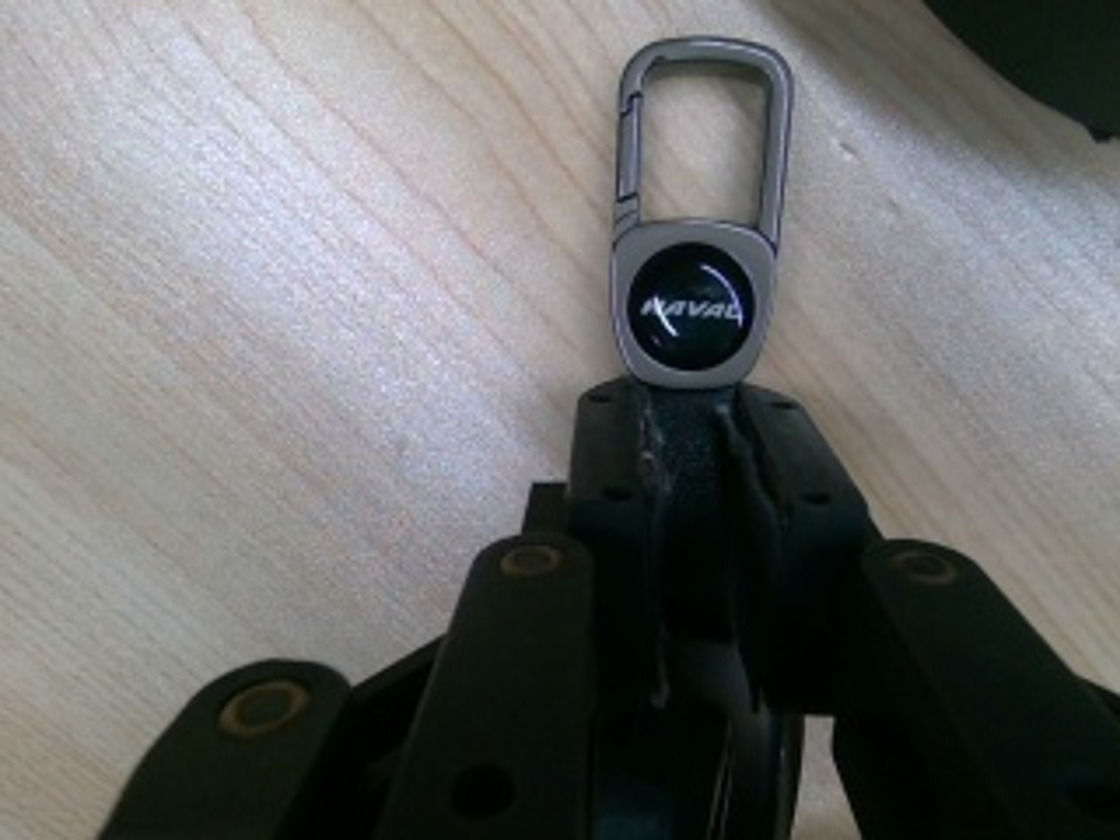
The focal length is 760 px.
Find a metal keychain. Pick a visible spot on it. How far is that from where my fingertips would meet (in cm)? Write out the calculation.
Where the fingertips would meet: pixel (681, 464), depth ≈ 11.2 cm
Metal keychain: pixel (691, 264), depth ≈ 8.0 cm
Ahead = object depth - fingertip depth = 8.0 - 11.2 = -3.2 cm
Right of the fingertips ≈ -0.2 cm
Down from the fingertips ≈ -2.3 cm
Distance = √(ahead² + right² + down²) = √((-3.2)² + (-0.2)² + (-2.3)²) = 3.9 cm
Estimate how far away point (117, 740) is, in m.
0.12
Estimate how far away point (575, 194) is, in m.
0.10
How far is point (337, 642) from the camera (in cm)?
11.6
